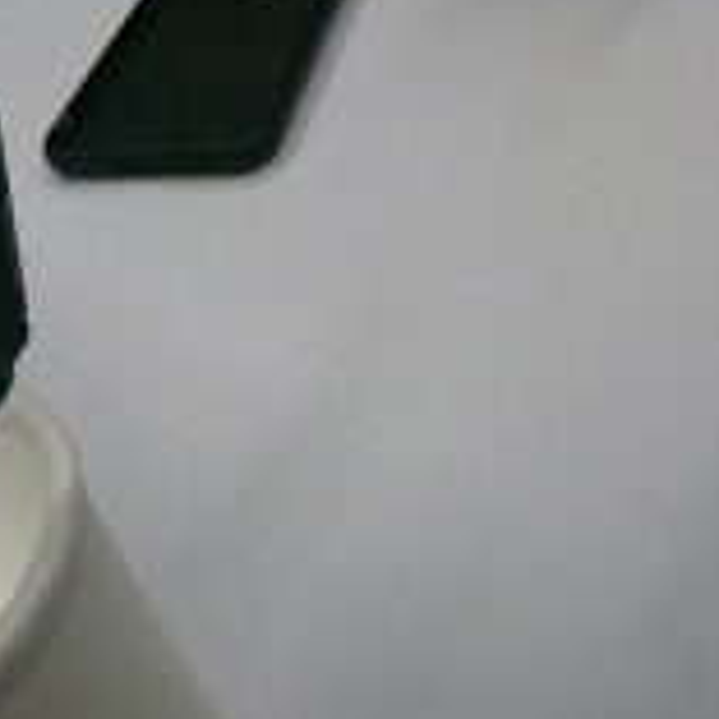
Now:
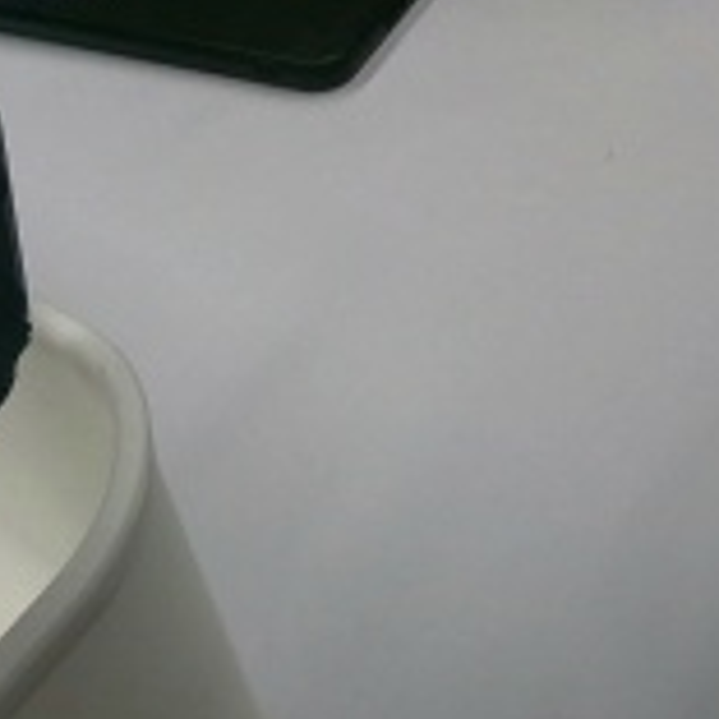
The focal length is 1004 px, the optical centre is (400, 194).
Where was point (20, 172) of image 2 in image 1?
[38, 223]
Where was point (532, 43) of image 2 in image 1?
[528, 78]
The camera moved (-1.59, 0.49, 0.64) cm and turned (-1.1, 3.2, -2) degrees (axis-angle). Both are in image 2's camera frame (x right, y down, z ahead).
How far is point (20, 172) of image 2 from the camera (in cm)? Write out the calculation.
In image 1: (38, 223)
Lens distortion: small
Corrected for the turn = (38, 223) rotated by (1.1, -3.2, 2) degrees = (-27, 190)
Disparity in x = -27 - 20 = -47 px
Pixels from centre = -27 - 400 = -427 px
Depth = (focal length * move right - pixels from centre * move ahead) / disparity = (1004 * (-1.59) - (-427) * 0.64) / (-47) = (-1596.36 - (-273.28)) / (-47) = -1323.08 / (-47) = 28.2 cm
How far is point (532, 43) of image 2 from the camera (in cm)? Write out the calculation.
In image 1: (528, 78)
Lens distortion: small
Corrected for the turn = (528, 78) rotated by (1.1, -3.2, 2) degrees = (476, 63)
Disparity in x = 476 - 532 = -56 px
Pixels from centre = 476 - 400 = 76 px
Depth = (focal length * move right - pixels from centre * move ahead) / disparity = (1004 * (-1.59) - 76 * 0.64) / (-56) = (-1596.36 - 48.64) / (-56) = -1645 / (-56) = 29.4 cm
